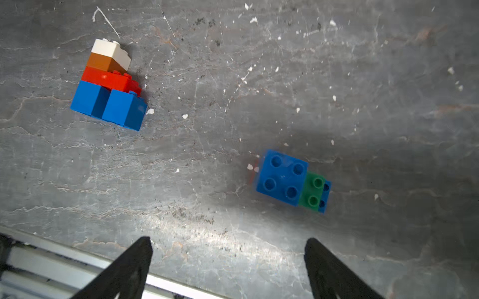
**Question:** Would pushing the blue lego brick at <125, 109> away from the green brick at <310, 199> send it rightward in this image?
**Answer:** no

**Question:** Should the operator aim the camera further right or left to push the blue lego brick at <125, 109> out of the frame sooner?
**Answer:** right

